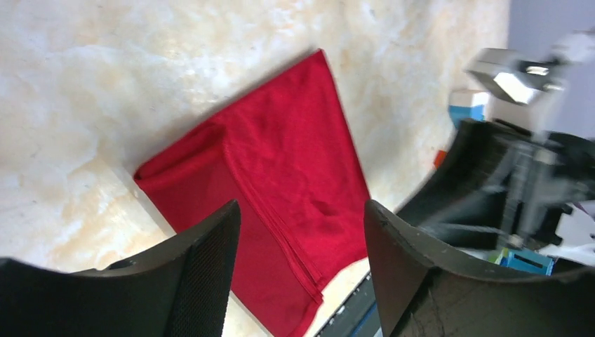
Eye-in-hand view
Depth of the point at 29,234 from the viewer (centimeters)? 15.8 cm
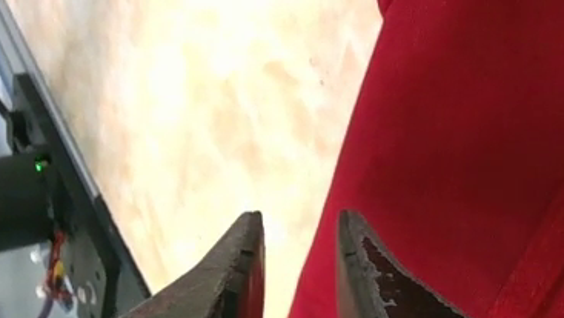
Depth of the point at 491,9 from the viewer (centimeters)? 13.4 cm
